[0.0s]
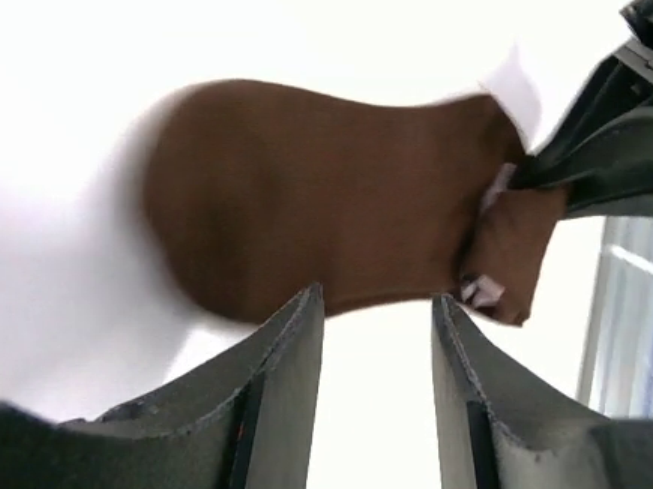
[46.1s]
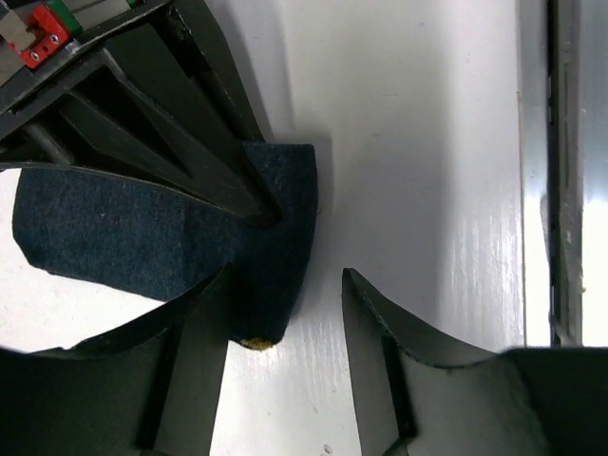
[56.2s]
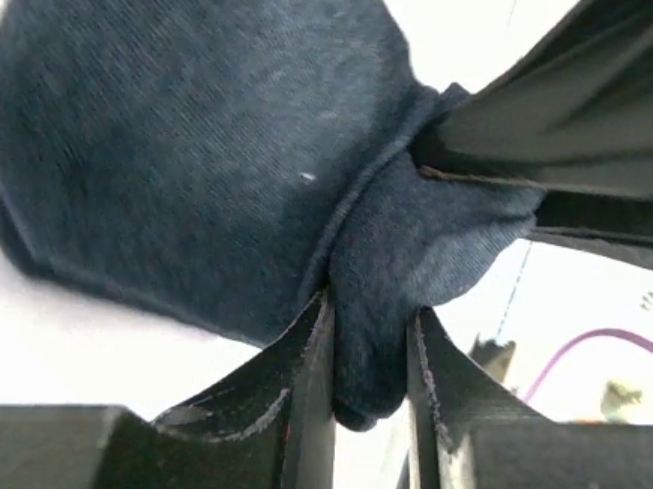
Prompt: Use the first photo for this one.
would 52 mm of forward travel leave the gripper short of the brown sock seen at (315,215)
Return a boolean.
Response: True

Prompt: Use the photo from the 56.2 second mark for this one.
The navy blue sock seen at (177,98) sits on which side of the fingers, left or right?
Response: Left

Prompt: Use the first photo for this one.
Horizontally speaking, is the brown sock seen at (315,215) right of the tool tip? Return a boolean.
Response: False

